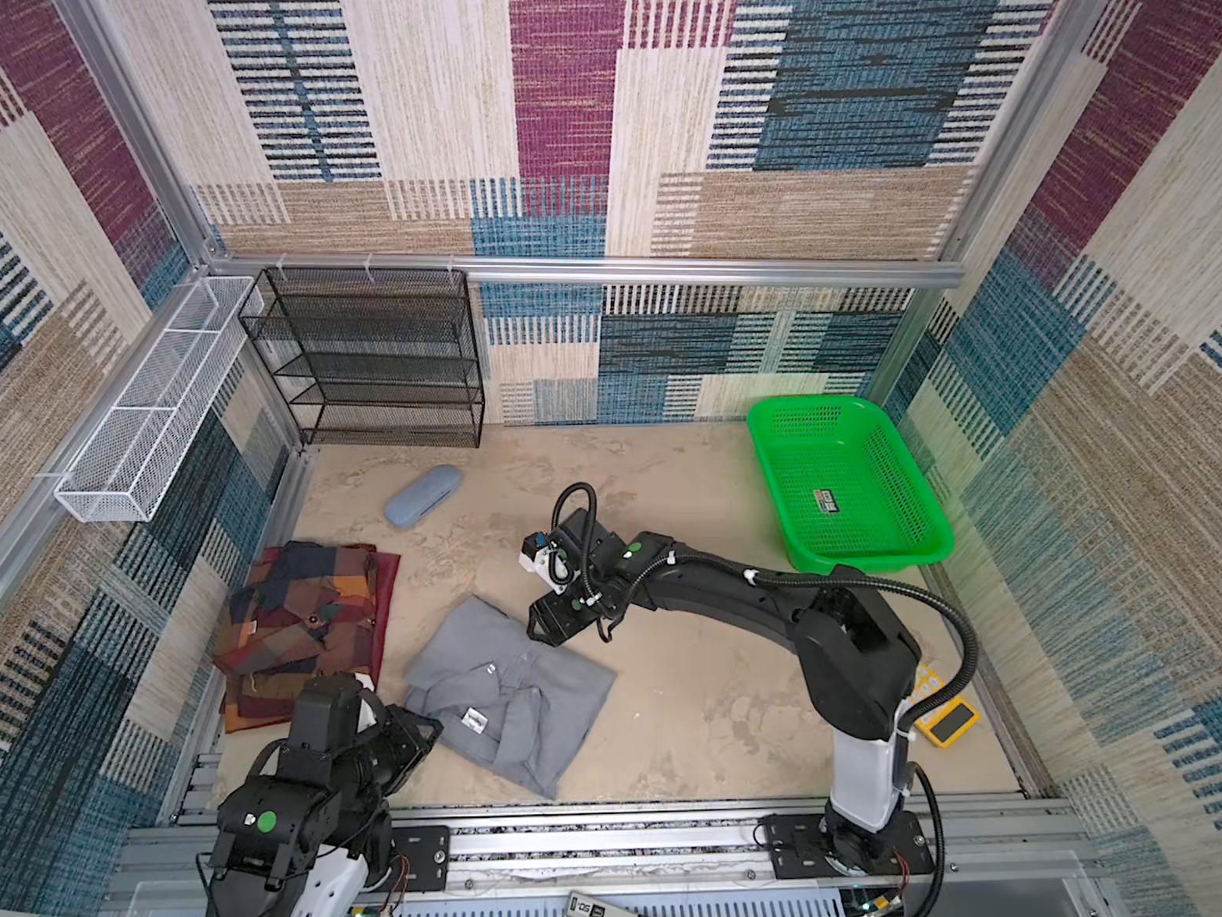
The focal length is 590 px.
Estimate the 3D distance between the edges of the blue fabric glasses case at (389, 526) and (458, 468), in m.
0.176
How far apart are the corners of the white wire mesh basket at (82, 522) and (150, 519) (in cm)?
7.3
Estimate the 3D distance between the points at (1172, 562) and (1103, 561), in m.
0.081
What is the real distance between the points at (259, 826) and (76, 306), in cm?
63.3
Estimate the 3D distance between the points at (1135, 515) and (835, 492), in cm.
46.3
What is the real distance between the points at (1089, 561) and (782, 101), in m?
0.715
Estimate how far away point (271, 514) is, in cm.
116.4
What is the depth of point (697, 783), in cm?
80.7
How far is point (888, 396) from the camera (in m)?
1.189
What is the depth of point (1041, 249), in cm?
80.5
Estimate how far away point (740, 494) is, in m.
1.130
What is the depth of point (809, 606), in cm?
51.5
